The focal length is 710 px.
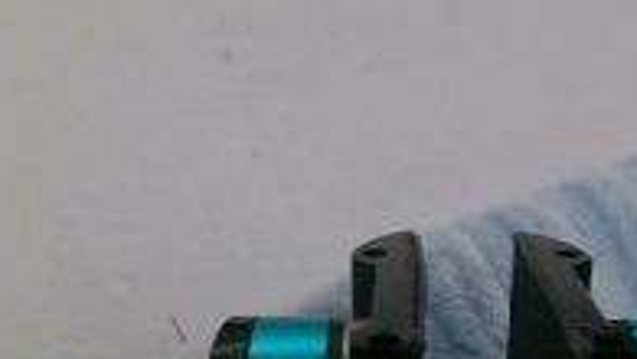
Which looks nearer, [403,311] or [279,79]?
[403,311]

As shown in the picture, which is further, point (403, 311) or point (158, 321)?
point (158, 321)

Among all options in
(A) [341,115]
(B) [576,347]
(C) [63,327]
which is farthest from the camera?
(A) [341,115]

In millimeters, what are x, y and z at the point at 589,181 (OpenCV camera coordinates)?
(62, 0, 157)

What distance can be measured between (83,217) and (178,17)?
63mm

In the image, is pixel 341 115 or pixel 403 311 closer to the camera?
pixel 403 311

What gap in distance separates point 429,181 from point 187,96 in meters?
0.056

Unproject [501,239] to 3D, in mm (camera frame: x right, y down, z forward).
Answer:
(35, 12, 133)

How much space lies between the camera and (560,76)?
0.188 m

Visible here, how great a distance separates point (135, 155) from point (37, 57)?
0.034 meters

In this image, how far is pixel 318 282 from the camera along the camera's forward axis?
133mm

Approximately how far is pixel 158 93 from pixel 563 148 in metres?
0.094

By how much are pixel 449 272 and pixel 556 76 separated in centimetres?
8.7

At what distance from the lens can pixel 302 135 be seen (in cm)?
15.8

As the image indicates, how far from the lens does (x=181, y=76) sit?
0.165 m

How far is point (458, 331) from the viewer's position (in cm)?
11.2

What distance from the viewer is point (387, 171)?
0.155 meters

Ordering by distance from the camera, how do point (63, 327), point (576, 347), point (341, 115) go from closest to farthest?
point (576, 347), point (63, 327), point (341, 115)

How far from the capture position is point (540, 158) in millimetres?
165

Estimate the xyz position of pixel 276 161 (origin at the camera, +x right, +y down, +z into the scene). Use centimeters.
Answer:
(-0.8, -0.3, 15.2)

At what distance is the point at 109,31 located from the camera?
17.1 centimetres

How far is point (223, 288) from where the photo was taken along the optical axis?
129 mm
